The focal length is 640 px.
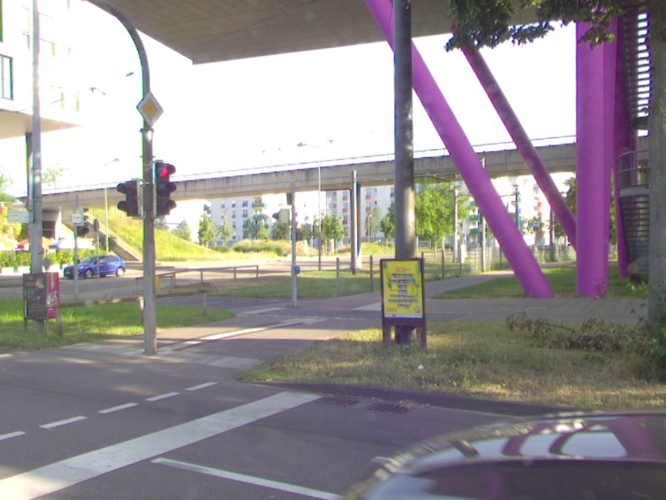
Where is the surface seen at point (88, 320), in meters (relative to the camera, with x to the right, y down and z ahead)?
(-5.55, 1.52, 14.17)

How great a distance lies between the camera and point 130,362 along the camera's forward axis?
31.1 ft

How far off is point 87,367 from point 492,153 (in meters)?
35.2

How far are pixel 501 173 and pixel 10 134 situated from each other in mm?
36983

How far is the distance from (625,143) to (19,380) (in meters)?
25.1

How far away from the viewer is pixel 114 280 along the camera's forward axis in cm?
3764

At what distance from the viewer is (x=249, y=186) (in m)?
49.4

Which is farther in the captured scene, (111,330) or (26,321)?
(26,321)

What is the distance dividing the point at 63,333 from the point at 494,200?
41.8ft

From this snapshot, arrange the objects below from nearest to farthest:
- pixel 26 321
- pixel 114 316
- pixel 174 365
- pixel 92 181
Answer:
pixel 174 365 → pixel 26 321 → pixel 114 316 → pixel 92 181

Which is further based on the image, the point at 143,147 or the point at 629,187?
the point at 629,187

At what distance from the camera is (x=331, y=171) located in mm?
46074

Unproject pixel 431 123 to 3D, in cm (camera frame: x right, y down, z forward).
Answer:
(301, -378, 2033)

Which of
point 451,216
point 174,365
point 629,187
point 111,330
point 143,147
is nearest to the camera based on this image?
point 174,365

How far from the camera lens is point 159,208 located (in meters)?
10.0

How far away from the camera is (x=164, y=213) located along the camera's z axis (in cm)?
1002

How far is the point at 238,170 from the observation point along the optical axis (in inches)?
1971

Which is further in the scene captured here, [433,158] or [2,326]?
[433,158]

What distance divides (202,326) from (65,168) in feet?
215

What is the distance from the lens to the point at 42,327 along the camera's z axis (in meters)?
12.1

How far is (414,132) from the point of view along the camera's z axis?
10222 millimetres

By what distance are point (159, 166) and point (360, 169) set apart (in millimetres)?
35615

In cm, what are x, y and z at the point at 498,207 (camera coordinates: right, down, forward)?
(485, -121, 1937)
